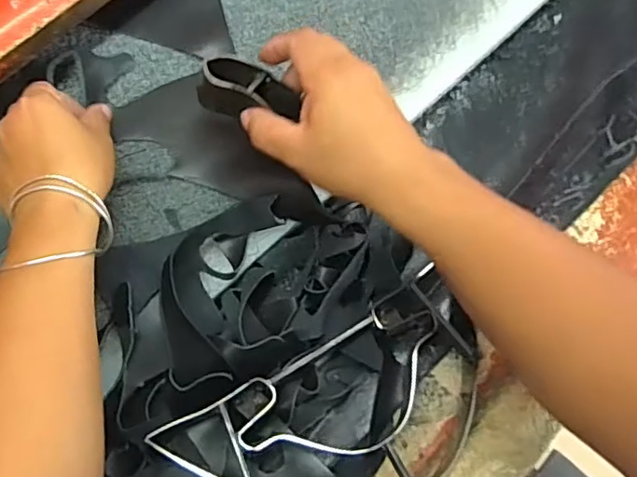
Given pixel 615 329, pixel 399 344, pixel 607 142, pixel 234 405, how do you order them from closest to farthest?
pixel 615 329
pixel 234 405
pixel 399 344
pixel 607 142

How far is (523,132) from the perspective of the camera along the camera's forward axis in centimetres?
53.9

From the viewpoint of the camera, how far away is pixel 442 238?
352 millimetres

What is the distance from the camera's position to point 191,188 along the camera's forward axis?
0.44 metres

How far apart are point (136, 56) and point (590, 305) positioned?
360 mm

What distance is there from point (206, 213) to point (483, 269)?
0.651ft

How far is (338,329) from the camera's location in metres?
0.44

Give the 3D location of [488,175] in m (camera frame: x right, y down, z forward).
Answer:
(0.139, -0.054, 0.524)

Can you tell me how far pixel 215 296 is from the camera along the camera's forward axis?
42.2 centimetres

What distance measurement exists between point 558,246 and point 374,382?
169 mm

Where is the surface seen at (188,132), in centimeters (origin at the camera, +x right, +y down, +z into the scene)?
(-10.3, -8.4, 44.6)

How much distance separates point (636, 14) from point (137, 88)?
0.46m

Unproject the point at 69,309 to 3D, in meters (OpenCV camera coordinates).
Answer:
(-0.135, 0.039, 0.300)

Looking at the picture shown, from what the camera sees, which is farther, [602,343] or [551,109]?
[551,109]

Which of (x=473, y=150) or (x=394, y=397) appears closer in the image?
(x=394, y=397)

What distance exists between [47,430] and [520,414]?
30.9cm

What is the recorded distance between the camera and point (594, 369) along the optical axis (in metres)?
0.34

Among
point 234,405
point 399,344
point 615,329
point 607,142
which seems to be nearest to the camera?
point 615,329

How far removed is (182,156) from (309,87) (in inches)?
5.26

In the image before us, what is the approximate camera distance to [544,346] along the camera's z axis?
34.4 centimetres

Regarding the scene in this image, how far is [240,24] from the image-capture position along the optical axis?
47.8 cm

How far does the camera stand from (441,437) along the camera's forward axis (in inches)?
17.59

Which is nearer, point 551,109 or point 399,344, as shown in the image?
point 399,344
